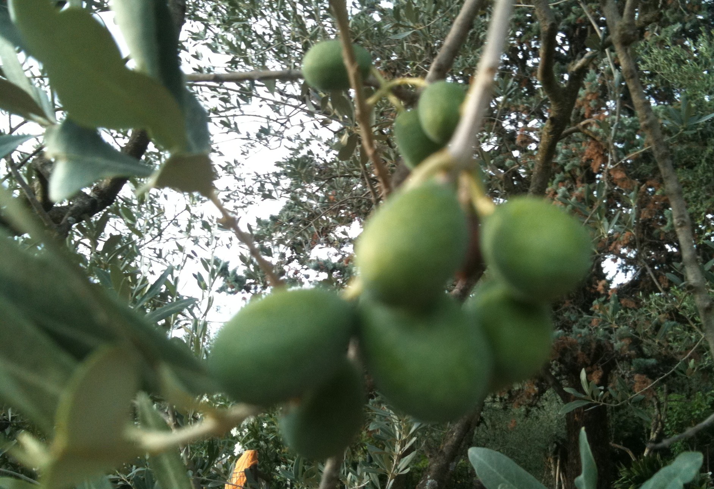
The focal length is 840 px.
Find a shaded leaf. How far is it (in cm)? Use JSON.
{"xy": [85, 159], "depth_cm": 15.5}
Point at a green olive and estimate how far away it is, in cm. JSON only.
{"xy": [281, 345], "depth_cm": 13.0}
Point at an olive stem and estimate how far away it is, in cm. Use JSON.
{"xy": [194, 430], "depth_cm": 12.0}
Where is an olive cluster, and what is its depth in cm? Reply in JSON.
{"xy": [406, 306], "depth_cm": 13.4}
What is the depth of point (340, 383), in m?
0.15
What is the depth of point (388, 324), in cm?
13.7
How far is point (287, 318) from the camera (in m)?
0.13
